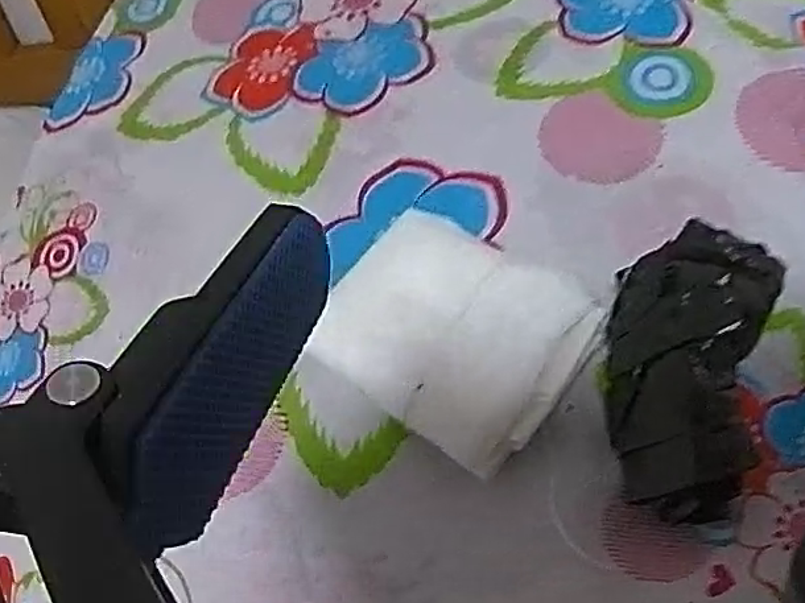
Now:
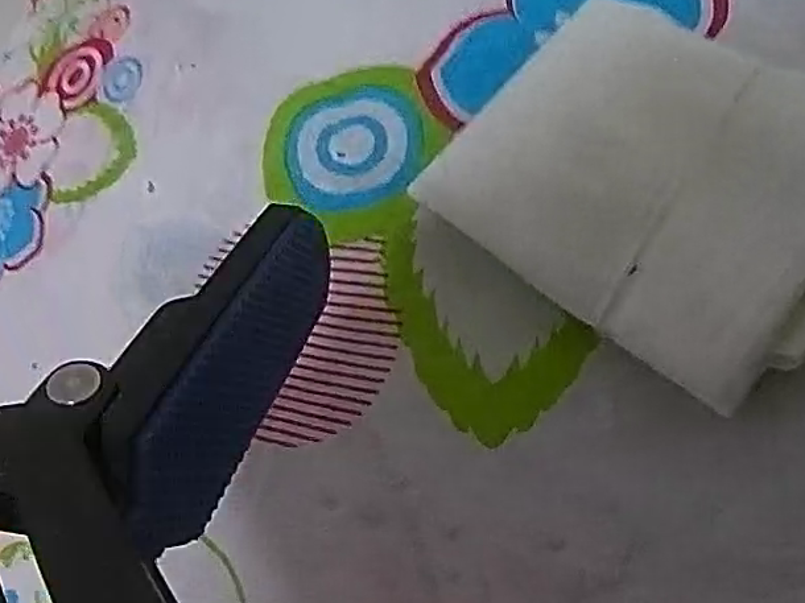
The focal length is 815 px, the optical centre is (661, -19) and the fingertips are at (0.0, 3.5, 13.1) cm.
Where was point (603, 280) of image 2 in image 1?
[404, 392]
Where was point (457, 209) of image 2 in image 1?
[319, 348]
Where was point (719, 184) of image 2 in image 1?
[470, 334]
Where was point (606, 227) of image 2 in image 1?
[406, 359]
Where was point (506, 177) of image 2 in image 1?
[348, 329]
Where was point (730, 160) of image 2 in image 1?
[478, 320]
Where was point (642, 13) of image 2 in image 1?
[438, 223]
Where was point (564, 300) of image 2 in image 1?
[386, 405]
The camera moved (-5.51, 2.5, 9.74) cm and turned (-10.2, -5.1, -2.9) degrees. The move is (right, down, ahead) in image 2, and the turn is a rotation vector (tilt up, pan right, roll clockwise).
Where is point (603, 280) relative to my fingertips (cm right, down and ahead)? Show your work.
In image 1: (404, 392)
Lens distortion: too large to triangulate
Estimated depth ≈ 15.4 cm
Right of the camera ≈ -1.1 cm
Down from the camera ≈ 5.9 cm
From the fingertips = (right, down, depth) − fingertips = (-1.1, 5.9, 15.4) − (0.0, 3.5, 13.1) = (-1.1, 2.4, 2.3) cm
Between the fingers? no
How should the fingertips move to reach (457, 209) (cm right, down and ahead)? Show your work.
In image 1: (319, 348)
Lens distortion: too large to triangulate
Estimated depth ≈ 16.9 cm
Right of the camera ≈ -4.5 cm
Down from the camera ≈ 5.0 cm
From the fingertips = (right, down, depth) − fingertips = (-4.5, 5.0, 16.9) − (0.0, 3.5, 13.1) = (-4.5, 1.5, 3.8) cm
Between the fingers? no
